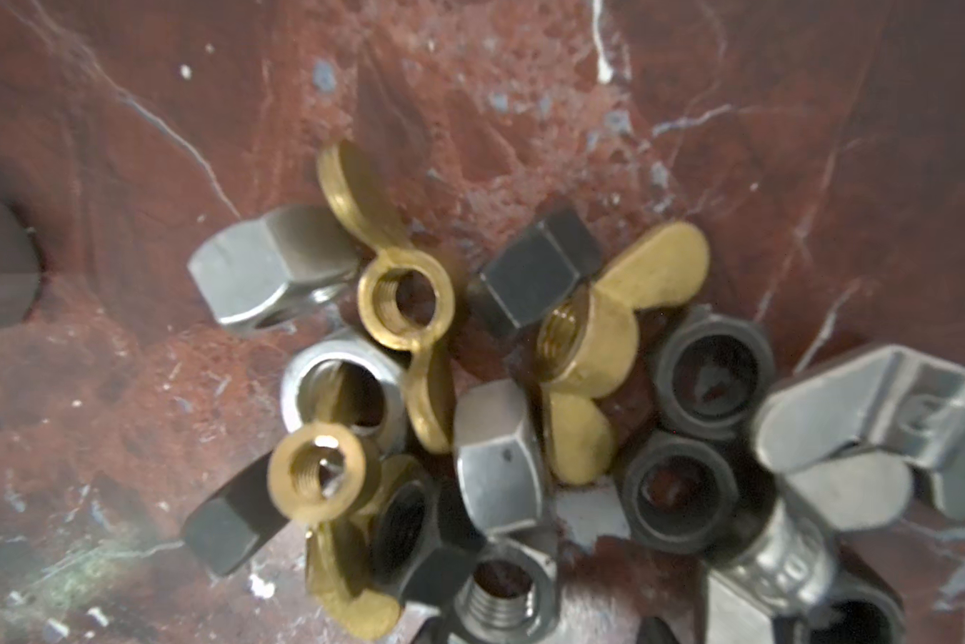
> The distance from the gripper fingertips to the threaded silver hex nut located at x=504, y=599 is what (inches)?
0.5 in
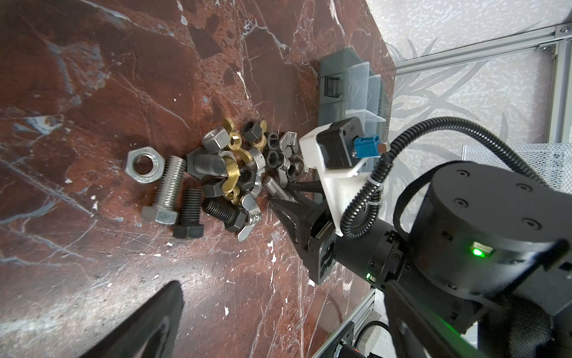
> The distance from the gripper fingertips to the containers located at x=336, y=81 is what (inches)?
11.4 in
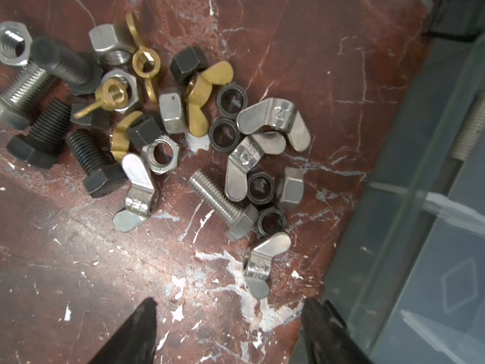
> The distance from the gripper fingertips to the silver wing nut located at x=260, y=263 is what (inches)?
2.3 in
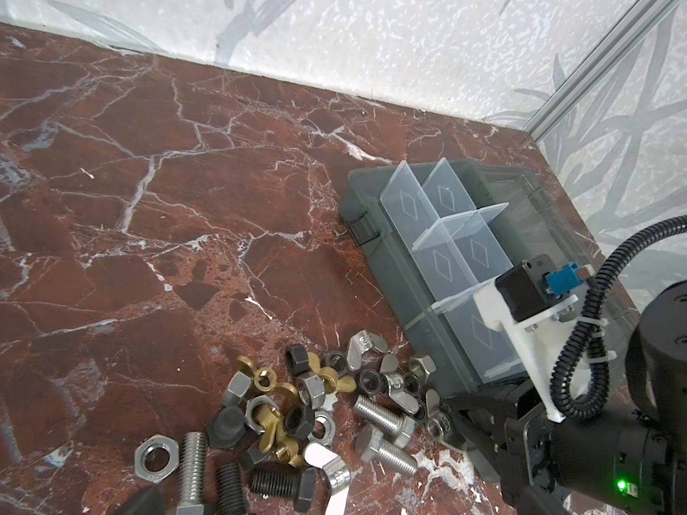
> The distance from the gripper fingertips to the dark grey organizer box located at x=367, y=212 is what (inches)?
10.8 in
